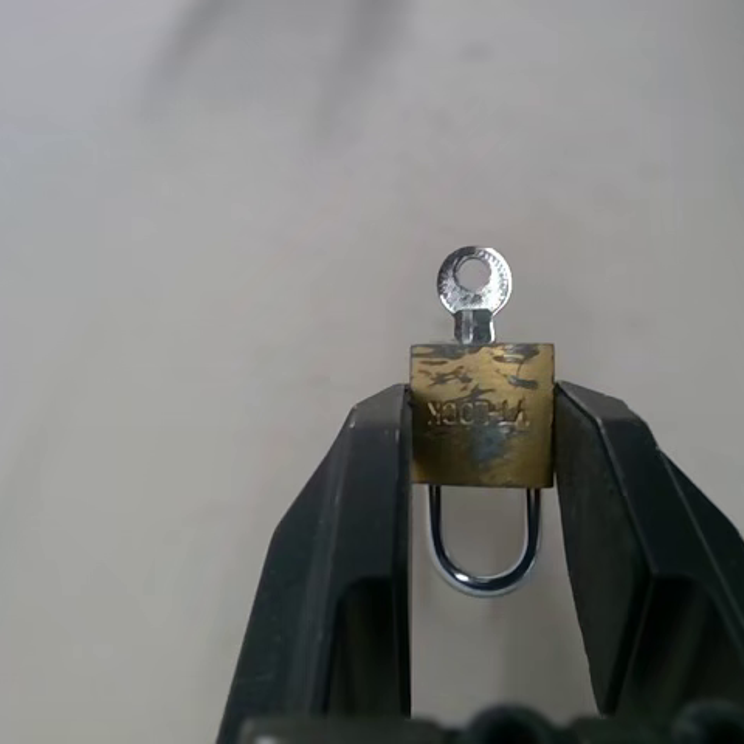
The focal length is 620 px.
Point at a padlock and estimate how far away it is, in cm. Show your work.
Pixel: (482, 394)
Endpoints: (478, 594), (484, 248)
Apparent size = sqrt((484 - 478)**2 + (594 - 248)**2) = 346 px
Actual size ~ 5.6 cm
Depth = focal length * actual size / apparent size = 620 * 5.6 / 346 = 10.0 cm
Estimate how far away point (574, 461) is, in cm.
8.8
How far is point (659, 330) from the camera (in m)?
0.137
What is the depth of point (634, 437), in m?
0.077
